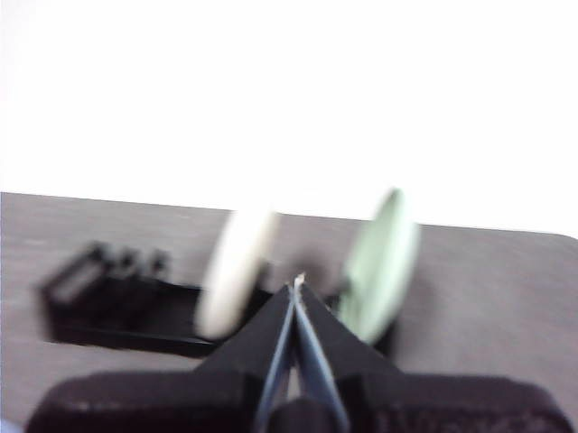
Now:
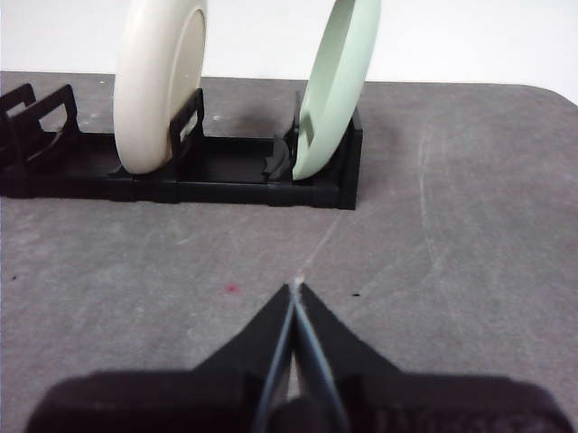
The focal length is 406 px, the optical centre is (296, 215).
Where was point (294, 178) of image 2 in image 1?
hidden
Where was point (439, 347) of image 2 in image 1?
out of view
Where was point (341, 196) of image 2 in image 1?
hidden
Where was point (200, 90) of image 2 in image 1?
[265, 259]
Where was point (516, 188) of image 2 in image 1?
[543, 369]
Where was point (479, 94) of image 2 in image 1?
[514, 244]
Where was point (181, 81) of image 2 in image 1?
[253, 266]
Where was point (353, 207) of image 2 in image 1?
hidden
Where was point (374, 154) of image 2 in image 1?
[412, 316]
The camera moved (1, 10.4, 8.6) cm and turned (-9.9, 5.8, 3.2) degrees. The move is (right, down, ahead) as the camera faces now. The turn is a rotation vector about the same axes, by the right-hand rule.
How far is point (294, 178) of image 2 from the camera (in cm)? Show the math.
Match in image 1: hidden, so can't triangulate
Depth: about 37.8 cm
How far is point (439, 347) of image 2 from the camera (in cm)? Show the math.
Match in image 1: out of view, so can't triangulate
Depth: about 26.0 cm
